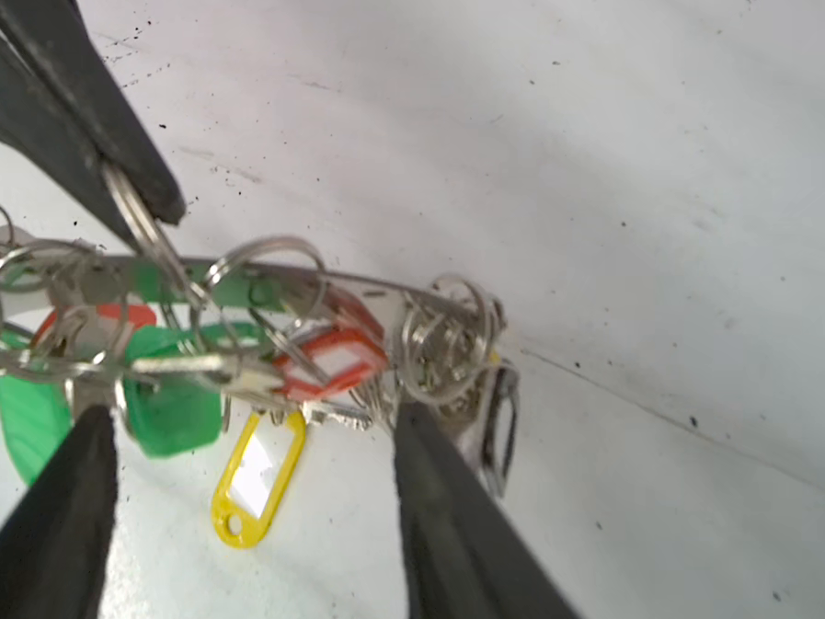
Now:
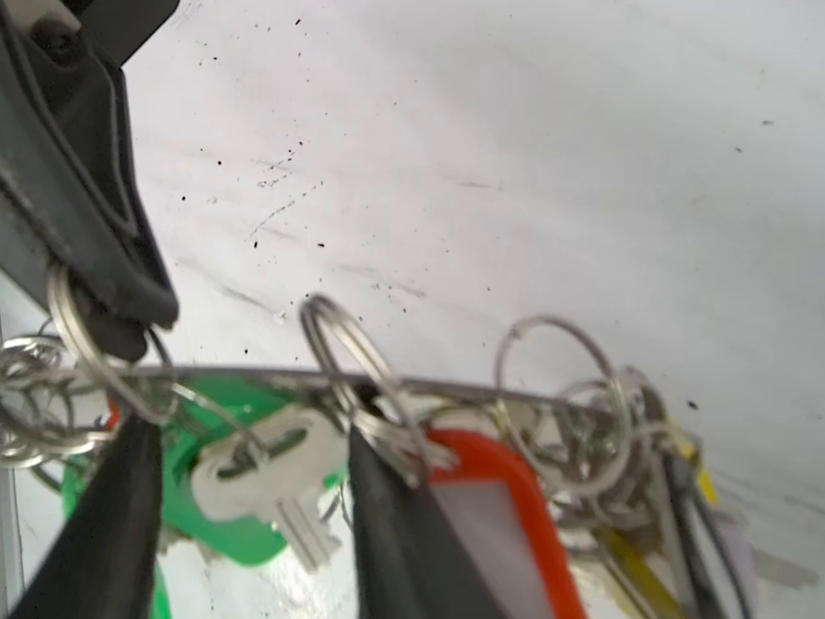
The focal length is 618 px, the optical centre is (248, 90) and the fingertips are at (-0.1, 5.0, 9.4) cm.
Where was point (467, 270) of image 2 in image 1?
[301, 162]
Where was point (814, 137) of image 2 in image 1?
[586, 80]
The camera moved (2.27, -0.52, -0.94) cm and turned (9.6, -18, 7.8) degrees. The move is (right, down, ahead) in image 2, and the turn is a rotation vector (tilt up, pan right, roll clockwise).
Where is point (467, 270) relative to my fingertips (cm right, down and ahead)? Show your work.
Match in image 1: (301, 162)
Lens distortion: small
Without the rotation = (301, 162) rotated by (-9.6, 18, -7.8) degrees = (533, 258)
Shift in x = 533 − 467 = 66 px
Pixels from centre = 533 − 248 = 285 px
Depth = (focal length × move right − pixels from centre × move ahead) / shift = (618 × 2.27 − 285 × (-0.94)) / 66 = (1402.86 − (-267.9)) / 66 = 1670.76 / 66 = 25.3 cm
Right of the camera ≈ 9.0 cm
Down from the camera ≈ 6.9 cm
Offset = (right, down, depth) − fingertips = (9.0, 6.9, 25.3) − (-0.1, 5.0, 9.4) = (9.1, 1.9, 15.9) cm
Would the fingertips close on that exact spot? no
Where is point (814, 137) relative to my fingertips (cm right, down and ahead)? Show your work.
Match in image 1: (586, 80)
Lens distortion: small
Without the rotation = (586, 80) rotated by (-9.6, 18, -7.8) degrees = (908, 122)
Shift in x = 908 − 814 = 94 px
Pixels from centre = 908 − 248 = 660 px
Depth = (focal length × move right − pixels from centre × move ahead) / shift = (618 × 2.27 − 660 × (-0.94)) / 94 = (1402.86 − (-620.4)) / 94 = 2023.26 / 94 = 21.5 cm
Right of the camera ≈ 19.8 cm
Down from the camera ≈ 1.5 cm
Offset = (right, down, depth) − fingertips = (19.8, 1.5, 21.5) − (-0.1, 5.0, 9.4) = (19.9, -3.5, 12.1) cm
Would the fingertips close on that exact spot? no
